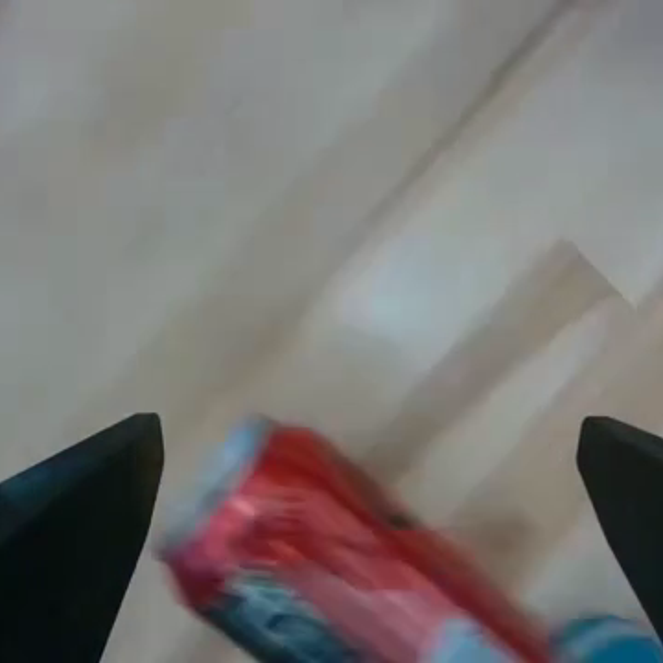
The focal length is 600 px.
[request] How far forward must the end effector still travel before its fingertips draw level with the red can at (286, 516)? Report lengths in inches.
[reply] 1.6 inches
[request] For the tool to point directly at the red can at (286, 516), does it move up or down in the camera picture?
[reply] Down
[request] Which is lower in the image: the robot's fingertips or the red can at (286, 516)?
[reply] The red can at (286, 516)
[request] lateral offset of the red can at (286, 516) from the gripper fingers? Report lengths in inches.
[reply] Left by 0.8 inches
